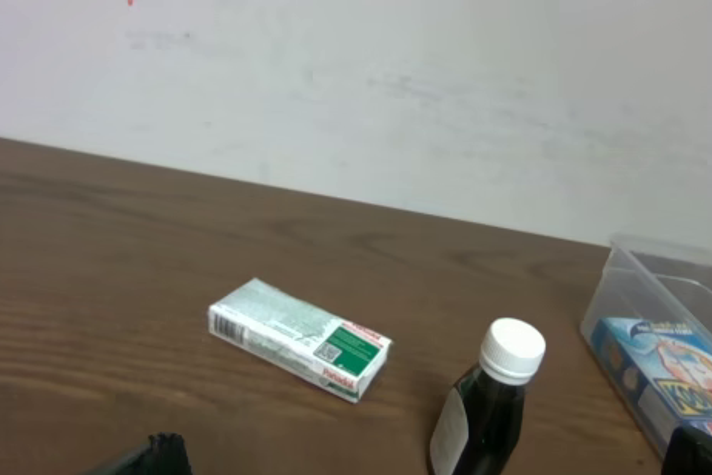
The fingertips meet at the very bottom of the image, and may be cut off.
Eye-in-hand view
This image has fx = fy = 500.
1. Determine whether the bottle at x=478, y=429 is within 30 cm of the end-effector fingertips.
yes
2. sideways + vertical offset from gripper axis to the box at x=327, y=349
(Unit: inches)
To center the box at x=327, y=349 on the tool axis, the gripper moves 2.3 in to the left and 4.6 in down.
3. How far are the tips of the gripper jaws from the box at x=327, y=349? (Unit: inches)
9.7 in from the fingertips.
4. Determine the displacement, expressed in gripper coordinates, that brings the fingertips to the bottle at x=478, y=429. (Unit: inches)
In the gripper's frame, the offset from the fingertips to the bottle at x=478, y=429 is 1.3 in to the right, 4.5 in down and 5.1 in forward.
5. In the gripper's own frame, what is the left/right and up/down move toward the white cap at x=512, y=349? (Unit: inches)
Move 1.9 in to the right and 2.6 in down.
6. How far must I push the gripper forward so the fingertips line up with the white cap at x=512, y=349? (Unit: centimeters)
About 13.3 cm along the axis.
